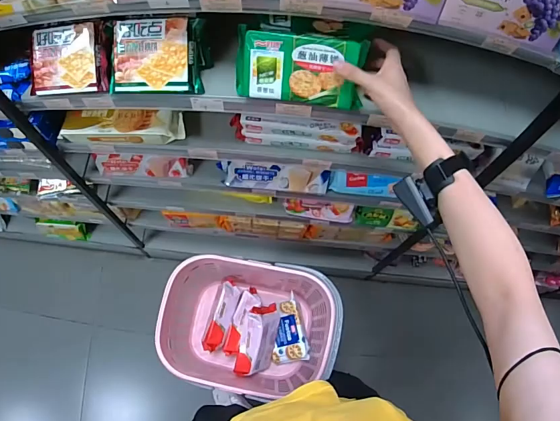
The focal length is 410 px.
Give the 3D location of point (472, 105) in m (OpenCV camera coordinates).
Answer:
(0.374, -0.200, 0.710)

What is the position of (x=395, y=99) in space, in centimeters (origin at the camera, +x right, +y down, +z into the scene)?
(15.5, -14.5, 51.5)

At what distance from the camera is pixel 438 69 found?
728 mm

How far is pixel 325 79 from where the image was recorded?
593mm

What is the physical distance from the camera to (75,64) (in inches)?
23.52

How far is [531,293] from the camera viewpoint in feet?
1.254

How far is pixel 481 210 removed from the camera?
17.77 inches

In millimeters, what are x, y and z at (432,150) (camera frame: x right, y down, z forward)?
(197, -77, 498)

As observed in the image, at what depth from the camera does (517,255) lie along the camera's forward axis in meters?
0.416

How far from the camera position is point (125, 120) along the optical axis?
0.763 metres

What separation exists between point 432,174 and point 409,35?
385mm

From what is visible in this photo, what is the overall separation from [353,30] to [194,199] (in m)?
0.699

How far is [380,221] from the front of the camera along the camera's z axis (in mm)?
1134

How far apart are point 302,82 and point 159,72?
8.67 inches

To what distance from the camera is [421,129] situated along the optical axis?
0.508 m

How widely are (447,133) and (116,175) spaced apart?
2.504 feet
